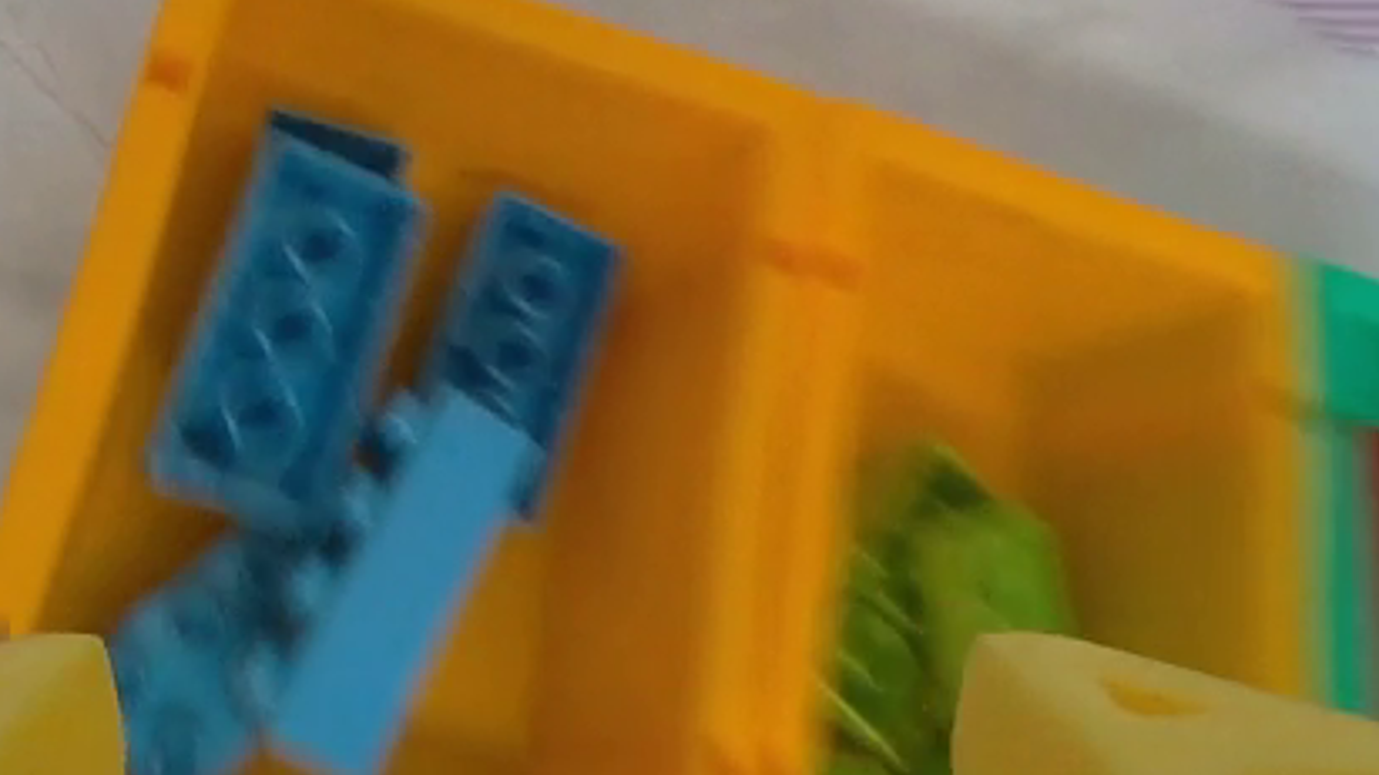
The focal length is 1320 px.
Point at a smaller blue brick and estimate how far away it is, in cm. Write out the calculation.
Location: (515, 347)
Edges: (441, 322), (581, 379)
Size in pixels = √((581 - 441)² + (379 - 322)²) = 151 px
True size ≈ 3.1 cm
Distance = focal length · true size / size in pixels = 1320 · 3.1 / 151 = 27.1 cm
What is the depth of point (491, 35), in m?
0.23
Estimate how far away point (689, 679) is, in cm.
21.5
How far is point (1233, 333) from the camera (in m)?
0.28
